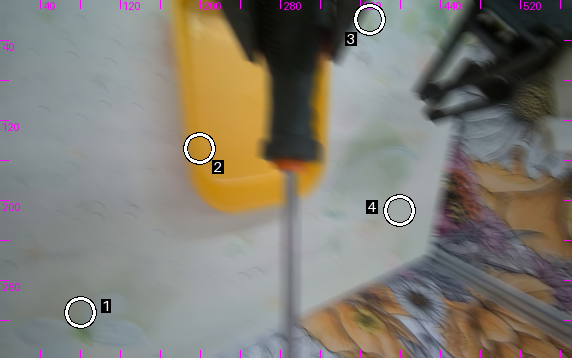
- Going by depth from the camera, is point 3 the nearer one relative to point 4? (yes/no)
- yes
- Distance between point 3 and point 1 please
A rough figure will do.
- 55 centimeters
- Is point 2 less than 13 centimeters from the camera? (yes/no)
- no
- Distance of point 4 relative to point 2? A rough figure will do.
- 46 centimeters
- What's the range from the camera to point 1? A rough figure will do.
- 24 centimeters
